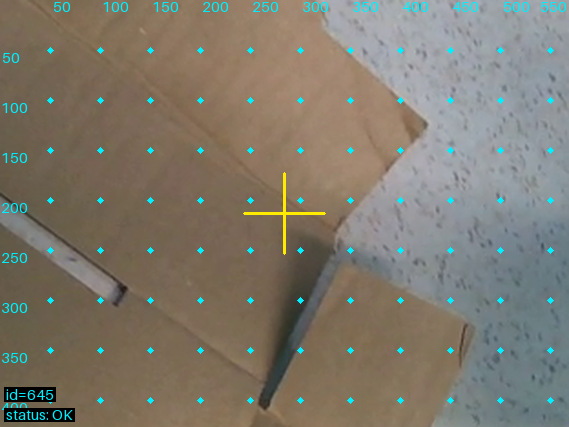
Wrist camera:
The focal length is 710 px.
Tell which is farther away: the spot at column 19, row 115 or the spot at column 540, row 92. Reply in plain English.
Of the spot at column 19, row 115 and the spot at column 540, row 92, the more remote from the camera is the spot at column 540, row 92.
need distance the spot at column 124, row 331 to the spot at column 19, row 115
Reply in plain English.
The spot at column 124, row 331 and the spot at column 19, row 115 sit about 6.9 centimeters from each other.
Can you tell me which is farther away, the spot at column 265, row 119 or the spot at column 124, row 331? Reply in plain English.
As for the spot at column 265, row 119 and the spot at column 124, row 331, the farther away is the spot at column 265, row 119.
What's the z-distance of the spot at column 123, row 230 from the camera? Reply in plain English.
The distance between the lens and the spot at column 123, row 230 is 20.6 centimeters.
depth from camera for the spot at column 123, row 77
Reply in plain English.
The estimated depth of the spot at column 123, row 77 from the camera is 22.1 centimeters.
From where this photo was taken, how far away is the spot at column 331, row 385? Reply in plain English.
The distance between the lens and the spot at column 331, row 385 is 21.2 centimeters.
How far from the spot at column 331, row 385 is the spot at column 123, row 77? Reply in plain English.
From the spot at column 123, row 77 to the spot at column 331, row 385 it is 11.4 centimeters.
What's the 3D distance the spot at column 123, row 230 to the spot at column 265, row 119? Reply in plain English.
The spot at column 265, row 119 lies at a distance from the spot at column 123, row 230 of about 5.8 centimeters.
